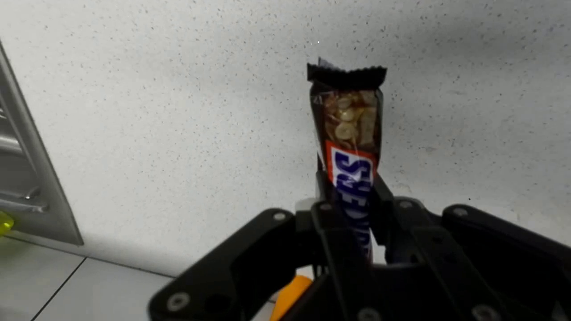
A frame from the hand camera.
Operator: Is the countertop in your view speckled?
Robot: Yes, it is.
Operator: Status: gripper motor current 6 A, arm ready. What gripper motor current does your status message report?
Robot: The gripper motor current is reported as 6 A.
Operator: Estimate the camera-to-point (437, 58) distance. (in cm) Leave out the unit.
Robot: 31.7
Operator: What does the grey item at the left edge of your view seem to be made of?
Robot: It seems to be made of metal, perhaps stainless steel.
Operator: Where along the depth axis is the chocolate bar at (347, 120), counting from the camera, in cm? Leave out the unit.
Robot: 14.2
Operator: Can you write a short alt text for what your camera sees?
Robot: A black robotic gripper at a wrapped snack bar over a pale speckled countertop.
